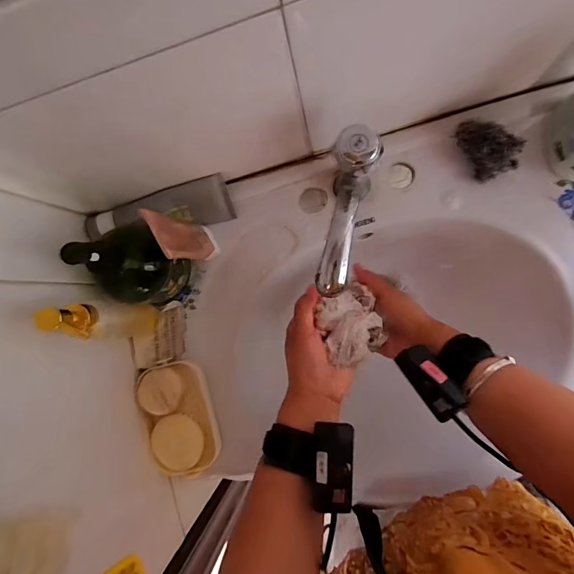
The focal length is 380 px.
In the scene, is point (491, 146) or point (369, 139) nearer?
point (369, 139)

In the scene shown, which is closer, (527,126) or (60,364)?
(60,364)

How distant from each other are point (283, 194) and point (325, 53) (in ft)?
0.496

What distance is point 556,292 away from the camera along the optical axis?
437mm

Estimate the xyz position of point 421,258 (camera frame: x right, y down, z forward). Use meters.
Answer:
(0.188, -0.040, 0.538)

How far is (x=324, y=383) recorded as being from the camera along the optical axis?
378 millimetres

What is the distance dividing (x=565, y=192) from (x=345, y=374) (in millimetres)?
320

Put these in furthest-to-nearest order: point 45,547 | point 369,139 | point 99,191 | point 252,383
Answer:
point 252,383
point 99,191
point 369,139
point 45,547

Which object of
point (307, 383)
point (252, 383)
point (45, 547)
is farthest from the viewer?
point (252, 383)

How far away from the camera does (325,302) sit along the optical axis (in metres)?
0.392

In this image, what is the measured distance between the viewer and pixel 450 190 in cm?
44.5

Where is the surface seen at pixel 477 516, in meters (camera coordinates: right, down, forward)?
(0.181, 0.219, 0.367)

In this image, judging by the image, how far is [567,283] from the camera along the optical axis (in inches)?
17.00

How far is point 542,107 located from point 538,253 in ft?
0.533

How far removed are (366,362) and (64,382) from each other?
38.3 cm

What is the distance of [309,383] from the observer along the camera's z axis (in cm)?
37.4

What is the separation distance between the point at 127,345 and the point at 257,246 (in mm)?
199

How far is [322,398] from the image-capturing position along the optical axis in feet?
1.231

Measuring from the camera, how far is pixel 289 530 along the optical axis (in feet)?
1.070

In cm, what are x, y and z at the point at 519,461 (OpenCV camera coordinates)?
(20.2, 15.1, 33.2)

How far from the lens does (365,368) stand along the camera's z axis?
55.9 cm

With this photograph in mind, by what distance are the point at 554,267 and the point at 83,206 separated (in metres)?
0.534

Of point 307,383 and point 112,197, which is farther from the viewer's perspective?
point 112,197
